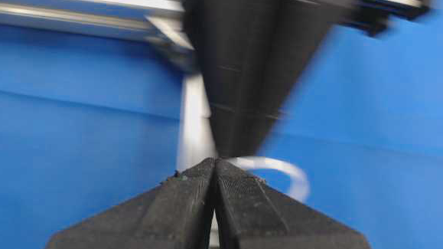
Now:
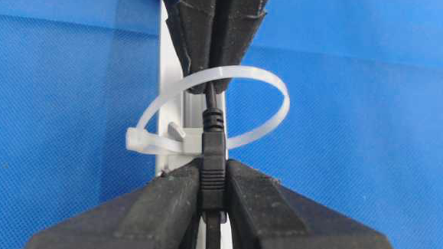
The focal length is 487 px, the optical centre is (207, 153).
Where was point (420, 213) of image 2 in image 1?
out of view
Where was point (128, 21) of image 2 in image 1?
[157, 106]
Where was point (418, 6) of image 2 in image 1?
[412, 98]
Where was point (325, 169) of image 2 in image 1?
hidden
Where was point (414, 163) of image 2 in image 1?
[411, 239]
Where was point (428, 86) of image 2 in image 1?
[422, 169]
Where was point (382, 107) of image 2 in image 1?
[381, 188]
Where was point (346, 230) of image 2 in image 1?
on the gripper
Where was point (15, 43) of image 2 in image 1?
[60, 123]
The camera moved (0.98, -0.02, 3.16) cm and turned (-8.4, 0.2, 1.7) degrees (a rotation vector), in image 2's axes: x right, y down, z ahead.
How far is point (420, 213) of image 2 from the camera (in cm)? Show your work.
Same point in image 1: out of view, so can't triangulate
Depth by eye ~ 23.4 cm
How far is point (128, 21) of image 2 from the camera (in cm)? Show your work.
Same point in image 1: (157, 106)
Lens distortion: small
With the camera's turn undone = (157, 106) rotated by (8.4, -0.2, -1.7) degrees = (152, 34)
Disparity in x = 152 - 128 = 24 px
Pixels from centre = 152 - 207 = -55 px
Depth = (focal length * move right - pixels from centre * move ahead) / disparity = (487 * 0.98 - (-55) * 3.16) / 24 = (477.26 - (-173.8)) / 24 = 651.06 / 24 = 27.1 cm
